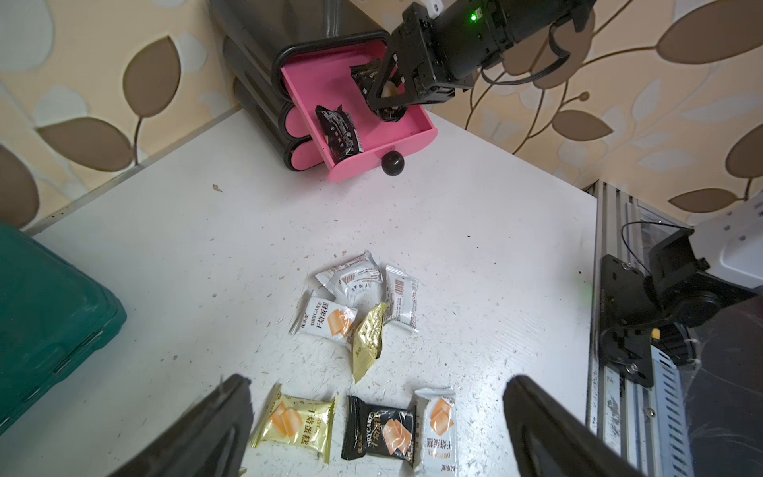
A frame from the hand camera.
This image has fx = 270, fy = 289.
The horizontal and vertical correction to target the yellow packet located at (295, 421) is 8 cm left and 19 cm down.
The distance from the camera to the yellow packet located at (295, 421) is 27 cm.
